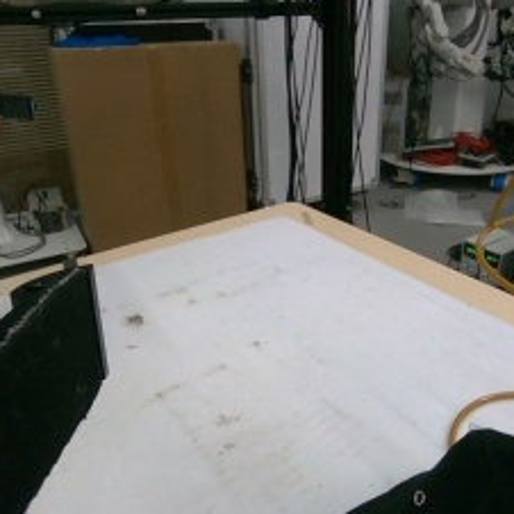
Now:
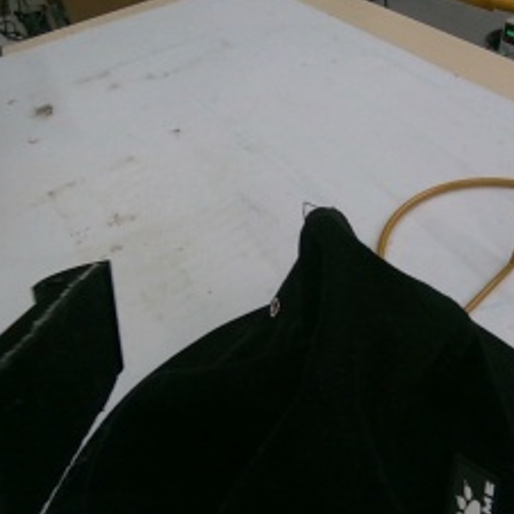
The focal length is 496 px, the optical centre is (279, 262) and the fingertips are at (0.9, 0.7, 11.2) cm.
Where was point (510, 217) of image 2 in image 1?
out of view
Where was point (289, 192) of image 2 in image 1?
[365, 400]
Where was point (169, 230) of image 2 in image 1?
[272, 431]
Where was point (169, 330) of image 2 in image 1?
out of view
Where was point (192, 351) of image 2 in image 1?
out of view
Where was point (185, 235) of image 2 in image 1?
[286, 435]
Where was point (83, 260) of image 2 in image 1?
[202, 456]
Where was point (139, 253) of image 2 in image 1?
[251, 451]
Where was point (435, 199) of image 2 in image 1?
[482, 408]
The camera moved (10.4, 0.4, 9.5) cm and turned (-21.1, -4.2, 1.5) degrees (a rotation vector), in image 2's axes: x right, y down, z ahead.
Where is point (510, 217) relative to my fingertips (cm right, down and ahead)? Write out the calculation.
Match in image 1: out of view, so can't triangulate
Depth by eye ≈ 31.6 cm
Right of the camera = (x - centre x) · depth / focal length = (510 - 279) · 31.6 / 496 = 14.7 cm
Down from the camera = (y - centre y) · depth / focal length = (217 - 262) · 31.6 / 496 = -2.9 cm
Offset = (right, down, depth) - fingertips = (14.7, -2.9, 31.6) - (0.9, 0.7, 11.2) = (13.8, -3.6, 20.4) cm
Would the fingertips close on that exact spot? no
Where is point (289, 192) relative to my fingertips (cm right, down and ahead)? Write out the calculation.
Match in image 1: (365, 400)
Lens distortion: small
Without the rotation = (365, 400) rotated by (21.1, 4.2, -1.5) degrees = (401, 212)
Shift in x = 401 - 289 = 112 px
Pixels from centre = 401 - 279 = 122 px
Depth = (focal length · move right - pixels from centre · move ahead) / shift = (496 · 10.4 - 122 · 9.5) / 112 = (5158.4 - 1159) / 112 = 3999.4 / 112 = 35.7 cm
Right of the camera = (x - centre x) · depth / focal length = (289 - 279) · 35.7 / 496 = 0.7 cm
Down from the camera = (y - centre y) · depth / focal length = (192 - 262) · 35.7 / 496 = -5.0 cm
Offset = (right, down, depth) - fingertips = (0.7, -5.0, 35.7) - (0.9, 0.7, 11.2) = (-0.2, -5.7, 24.5) cm
Would the fingertips close on that exact spot? no
